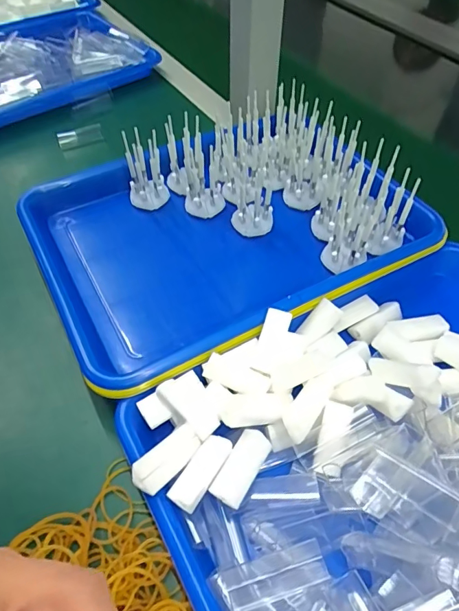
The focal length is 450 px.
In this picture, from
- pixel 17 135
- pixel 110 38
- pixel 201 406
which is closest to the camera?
pixel 201 406

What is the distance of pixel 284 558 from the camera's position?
25.9 centimetres

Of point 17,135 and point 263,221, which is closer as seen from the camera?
point 263,221

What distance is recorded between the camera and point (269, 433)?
29.9 cm

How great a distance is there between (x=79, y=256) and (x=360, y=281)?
0.805ft

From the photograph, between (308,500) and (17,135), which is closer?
(308,500)

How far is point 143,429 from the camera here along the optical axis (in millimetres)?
307

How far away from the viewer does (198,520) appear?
26.7 centimetres

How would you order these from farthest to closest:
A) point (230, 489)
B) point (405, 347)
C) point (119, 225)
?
1. point (119, 225)
2. point (405, 347)
3. point (230, 489)

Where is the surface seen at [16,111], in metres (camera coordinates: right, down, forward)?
(-0.270, -0.246, 0.569)

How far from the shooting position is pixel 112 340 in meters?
0.353

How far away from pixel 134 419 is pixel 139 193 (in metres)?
0.229

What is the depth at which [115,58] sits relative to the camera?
2.048 feet

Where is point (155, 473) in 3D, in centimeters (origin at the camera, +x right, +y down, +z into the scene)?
(-4.4, 9.9, 26.4)

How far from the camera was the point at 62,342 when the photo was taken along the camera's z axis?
0.372m

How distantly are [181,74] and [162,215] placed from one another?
1.140ft

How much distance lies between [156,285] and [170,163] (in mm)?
137

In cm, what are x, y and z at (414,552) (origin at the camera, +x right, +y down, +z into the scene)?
(10.0, 13.3, 24.2)

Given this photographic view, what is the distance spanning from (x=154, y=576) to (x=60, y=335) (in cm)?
20.2

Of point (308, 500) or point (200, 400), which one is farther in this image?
point (200, 400)

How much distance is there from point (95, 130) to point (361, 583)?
20.95 inches

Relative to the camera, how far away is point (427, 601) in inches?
9.00

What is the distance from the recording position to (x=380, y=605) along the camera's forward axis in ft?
0.772
